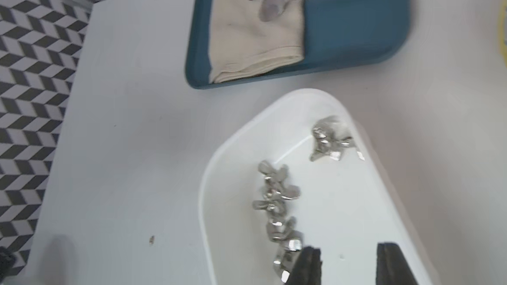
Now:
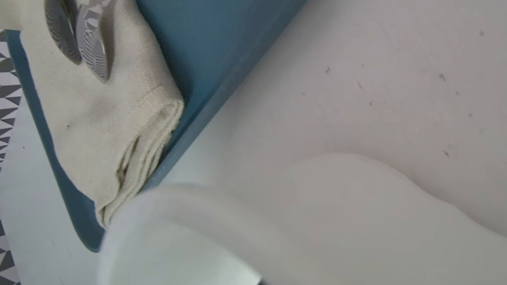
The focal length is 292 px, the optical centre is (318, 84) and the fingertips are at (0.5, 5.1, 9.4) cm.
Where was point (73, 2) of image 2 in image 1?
out of view
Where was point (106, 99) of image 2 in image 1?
[259, 28]
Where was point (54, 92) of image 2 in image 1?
[227, 2]
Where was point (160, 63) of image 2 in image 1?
[301, 37]
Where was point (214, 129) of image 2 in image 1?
[308, 77]
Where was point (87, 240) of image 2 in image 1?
[189, 79]
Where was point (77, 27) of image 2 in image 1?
out of view
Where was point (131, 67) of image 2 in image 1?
[288, 29]
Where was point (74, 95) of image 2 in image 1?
[239, 12]
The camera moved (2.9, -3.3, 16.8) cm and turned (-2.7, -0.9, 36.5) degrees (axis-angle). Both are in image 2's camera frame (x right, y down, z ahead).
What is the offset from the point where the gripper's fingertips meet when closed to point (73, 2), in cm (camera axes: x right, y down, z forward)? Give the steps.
Match in image 1: out of view, so can't triangulate
Depth by eye ≈ 17.3 cm
Right of the camera ≈ -14.6 cm
Down from the camera ≈ -4.6 cm
From the fingertips = (right, down, depth) − fingertips = (-14.6, -4.6, 17.3) − (0.5, 5.1, 9.4) = (-15.1, -9.7, 7.9) cm
Would closing now pinch that exact spot? no
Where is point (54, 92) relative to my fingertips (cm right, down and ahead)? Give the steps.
Match in image 1: (227, 2)
Lens distortion: small
Corrected for the turn = (227, 2) rotated by (2.7, 0.9, -36.5) degrees = (196, 58)
Shift in x = 196 − 54 = 142 px
Pixels from centre = 196 − 318 = -122 px
Depth = (focal length × move right − pixels from centre × move ahead) / shift = (292 × 2.9 − (-122) × 16.8) / 142 = (846.8 − (-2049.6)) / 142 = 2896.4 / 142 = 20.4 cm
Right of the camera = (x − centre x) × depth / focal length = (54 − 318) × 20.4 / 292 = -18.4 cm
Down from the camera = (y − centre y) × depth / focal length = (92 − 84) × 20.4 / 292 = 0.6 cm
From the fingertips = (right, down, depth) − fingertips = (-18.4, 0.6, 20.4) − (0.5, 5.1, 9.4) = (-18.9, -4.5, 11.0) cm
Would closing now pinch that exact spot? no
